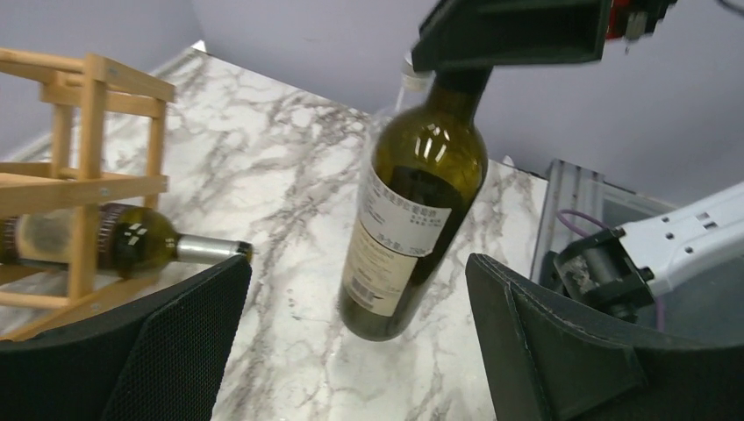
Query: Give the vector from the gripper fingertips to the wine bottle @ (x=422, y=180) in centimeters, in the camera frame with x right, y up, z backward.
Result: (3.4, 3.9, -6.7)
